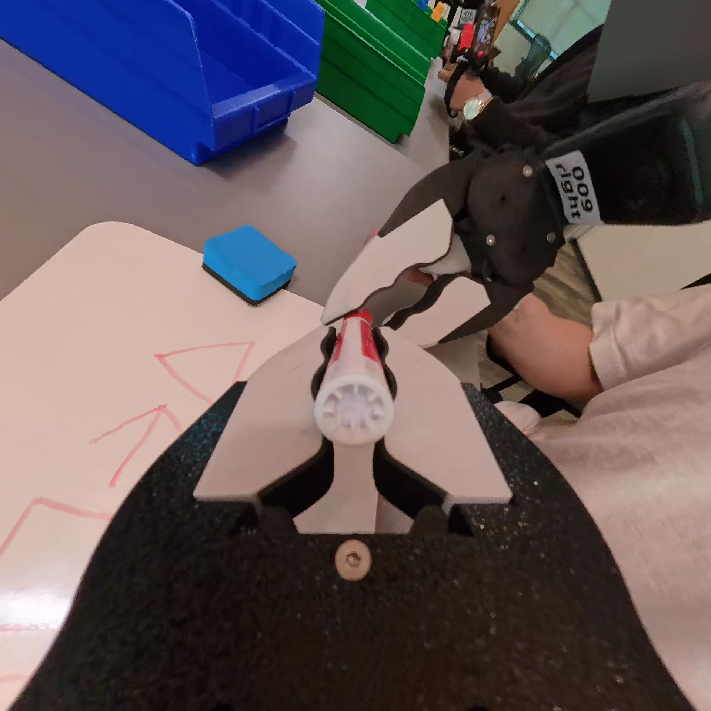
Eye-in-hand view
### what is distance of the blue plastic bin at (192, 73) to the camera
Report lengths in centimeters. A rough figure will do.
20 centimeters

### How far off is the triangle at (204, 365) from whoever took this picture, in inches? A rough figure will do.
7 inches

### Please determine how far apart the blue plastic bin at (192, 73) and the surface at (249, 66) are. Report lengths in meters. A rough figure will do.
0.21 meters

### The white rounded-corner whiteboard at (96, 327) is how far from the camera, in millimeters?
169 millimeters

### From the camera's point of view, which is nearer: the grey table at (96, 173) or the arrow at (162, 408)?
the arrow

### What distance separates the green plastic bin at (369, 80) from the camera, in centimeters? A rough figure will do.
52 centimeters

